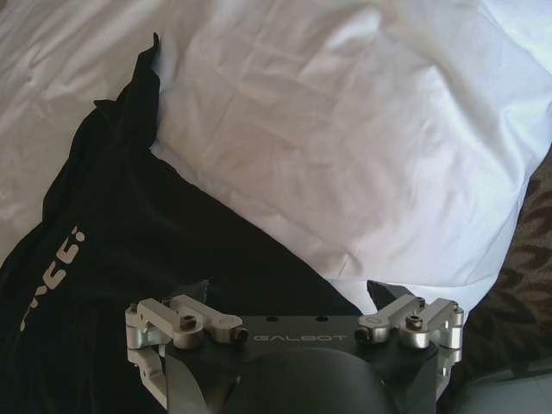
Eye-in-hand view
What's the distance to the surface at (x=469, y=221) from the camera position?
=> I'd say 322 millimetres.
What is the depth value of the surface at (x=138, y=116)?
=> The depth is 451 millimetres.
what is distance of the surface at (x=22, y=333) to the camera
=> 482 millimetres from the camera.
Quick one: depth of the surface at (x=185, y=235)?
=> The depth is 376 millimetres.
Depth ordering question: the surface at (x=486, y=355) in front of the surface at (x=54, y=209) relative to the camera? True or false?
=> False.
